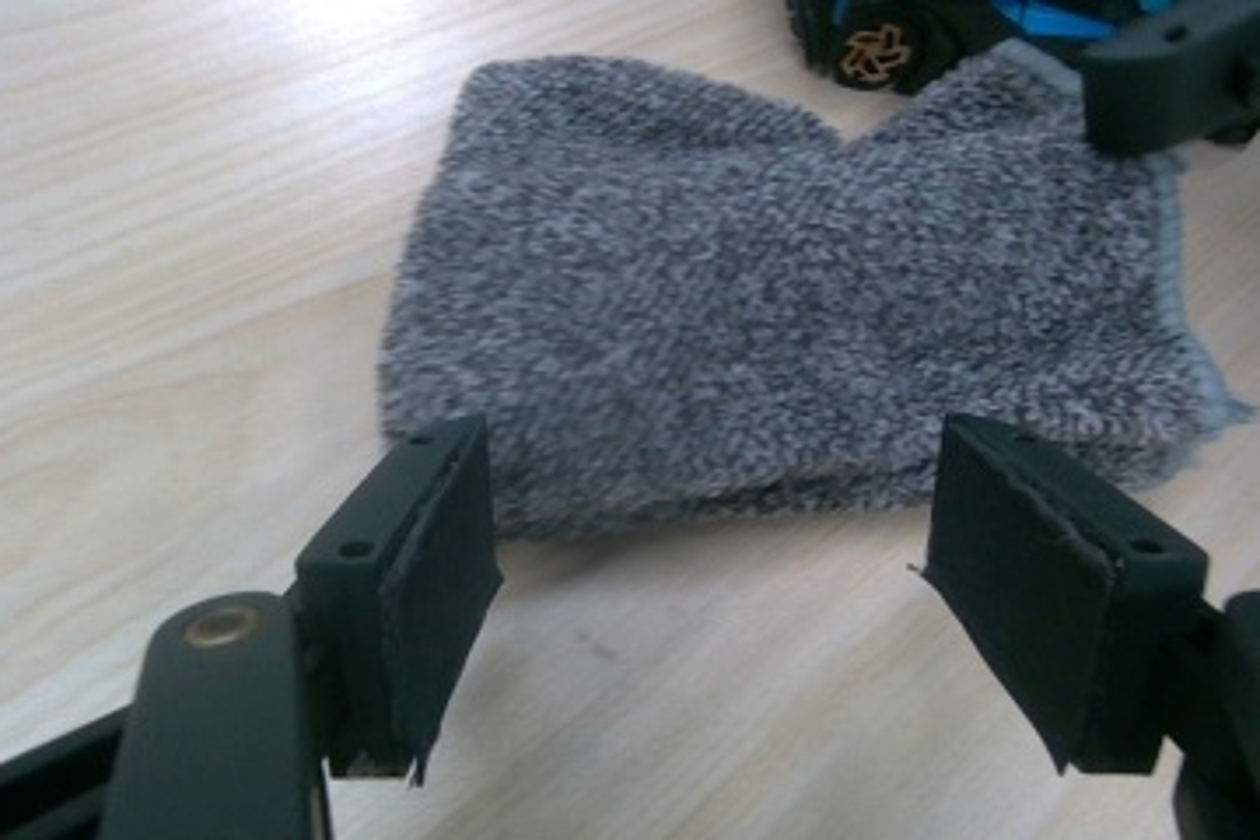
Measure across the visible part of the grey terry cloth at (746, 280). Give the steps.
Real size ~ 12.5 cm
Endpoints: (394, 311), (1179, 242)
Size in the image = sqrt((1179 - 394)**2 + (311 - 242)**2) = 788 px
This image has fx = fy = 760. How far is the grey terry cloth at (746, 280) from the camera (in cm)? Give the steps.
Depth = focal length * real size / size in the image = 760 * 12.5 / 788 = 12.1 cm
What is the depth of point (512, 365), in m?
0.107
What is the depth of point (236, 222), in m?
0.159
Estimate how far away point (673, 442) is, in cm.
10.9
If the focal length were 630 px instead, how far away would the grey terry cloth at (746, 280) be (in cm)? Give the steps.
Depth = focal length * real size / size in the image = 630 * 12.5 / 788 = 10.0 cm
